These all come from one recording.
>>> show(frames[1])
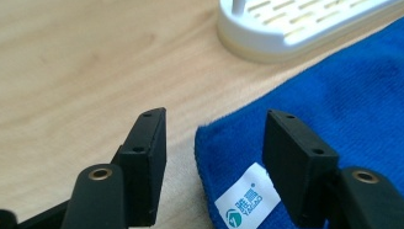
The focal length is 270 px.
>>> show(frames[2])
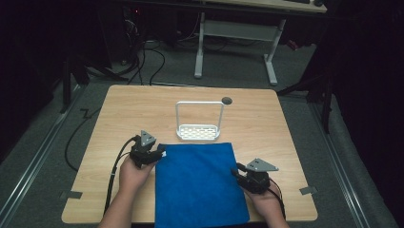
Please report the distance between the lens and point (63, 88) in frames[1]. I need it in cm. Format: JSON {"estimate_cm": 16.7}
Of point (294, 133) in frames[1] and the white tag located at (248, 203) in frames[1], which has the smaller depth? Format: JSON {"estimate": "point (294, 133) in frames[1]"}
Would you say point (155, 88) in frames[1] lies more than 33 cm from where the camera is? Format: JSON {"estimate": false}
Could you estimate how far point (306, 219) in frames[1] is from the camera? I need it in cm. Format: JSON {"estimate_cm": 7.7}
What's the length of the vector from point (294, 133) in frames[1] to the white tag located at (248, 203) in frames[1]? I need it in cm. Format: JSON {"estimate_cm": 5.5}
